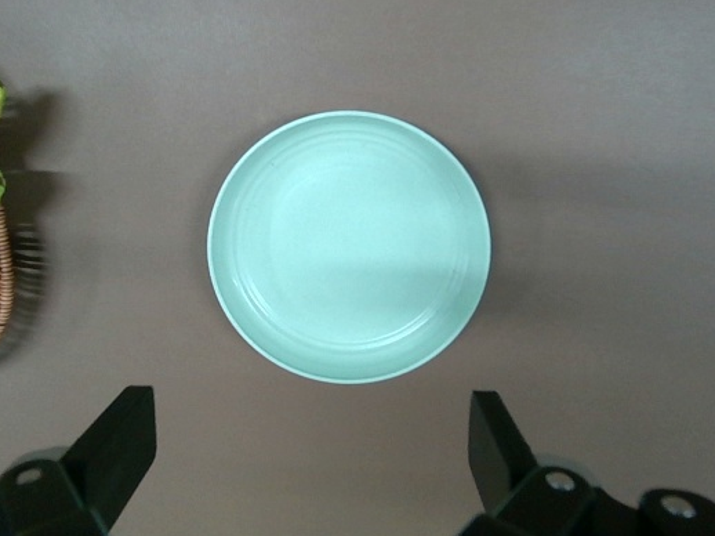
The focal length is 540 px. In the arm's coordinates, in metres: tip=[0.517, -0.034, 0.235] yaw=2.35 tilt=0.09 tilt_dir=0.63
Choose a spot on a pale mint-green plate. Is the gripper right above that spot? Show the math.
Pale mint-green plate: at (349, 232)
Going straight down, the gripper lands at: (336, 246)
Gap right in the image: about 0.010 m
Gap up in the image: about 0.010 m
Image right, in the arm's axes = (cos(yaw), sin(yaw)) = (cos(2.35), sin(2.35)) = (-0.703, 0.711)
Image up, in the arm's axes = (-sin(yaw), cos(yaw)) = (-0.711, -0.703)
Move = gap right * image right + gap up * image up = 0.010 * (-0.703, 0.711) + 0.010 * (-0.711, -0.703) = (-0.014, 0.000) m
Target = tip + move = (0.517, -0.034) + (-0.014, 0.000) = (0.503, -0.034) m
Distance to move = sqrt((-0.014)^2 + 0.000^2) = 0.014 m
Lined up (within 0.02 m)? 0.014 < 0.02, so yes
